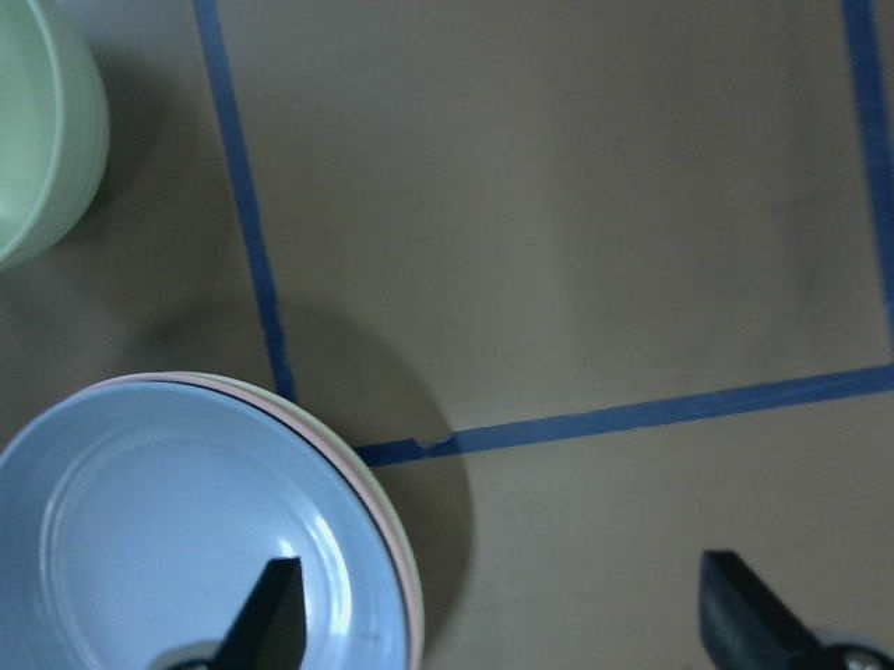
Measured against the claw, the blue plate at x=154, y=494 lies left.
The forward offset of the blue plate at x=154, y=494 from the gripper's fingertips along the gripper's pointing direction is 135 millimetres.
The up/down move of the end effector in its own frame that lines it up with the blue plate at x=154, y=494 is 27 millimetres down.
